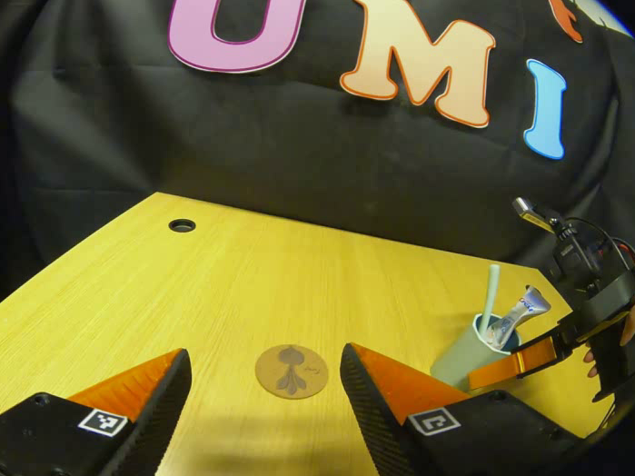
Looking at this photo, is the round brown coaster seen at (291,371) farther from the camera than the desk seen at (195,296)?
no
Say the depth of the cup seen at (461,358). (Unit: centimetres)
26.7 centimetres
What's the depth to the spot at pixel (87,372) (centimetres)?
19.2 centimetres
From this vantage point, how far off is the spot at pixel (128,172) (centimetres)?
53.9 centimetres
